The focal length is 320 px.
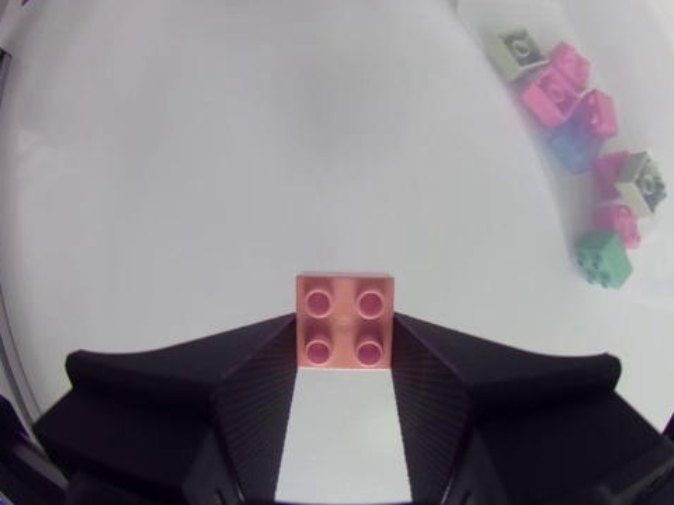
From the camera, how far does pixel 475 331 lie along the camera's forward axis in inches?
6.71

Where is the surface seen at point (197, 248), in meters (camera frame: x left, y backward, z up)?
(0.080, -0.170, 0.001)

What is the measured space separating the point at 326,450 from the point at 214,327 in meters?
0.10

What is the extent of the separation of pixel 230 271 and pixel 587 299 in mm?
235

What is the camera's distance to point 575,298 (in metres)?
0.17

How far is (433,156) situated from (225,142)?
0.403 feet

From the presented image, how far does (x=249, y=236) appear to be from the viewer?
171 mm

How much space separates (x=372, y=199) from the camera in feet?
0.57

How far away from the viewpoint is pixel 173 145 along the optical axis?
17.3cm

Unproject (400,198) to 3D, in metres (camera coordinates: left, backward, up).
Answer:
(-0.035, -0.173, 0.030)

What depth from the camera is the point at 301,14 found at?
0.583ft

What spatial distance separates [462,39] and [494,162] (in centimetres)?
9.7

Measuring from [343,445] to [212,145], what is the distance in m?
0.20

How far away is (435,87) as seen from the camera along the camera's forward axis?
0.18 metres

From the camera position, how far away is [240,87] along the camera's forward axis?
0.17 meters

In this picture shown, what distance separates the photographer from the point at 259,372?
6.3 cm

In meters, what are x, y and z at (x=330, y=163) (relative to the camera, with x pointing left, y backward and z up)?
(0.004, -0.173, 0.050)

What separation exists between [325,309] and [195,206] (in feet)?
0.38
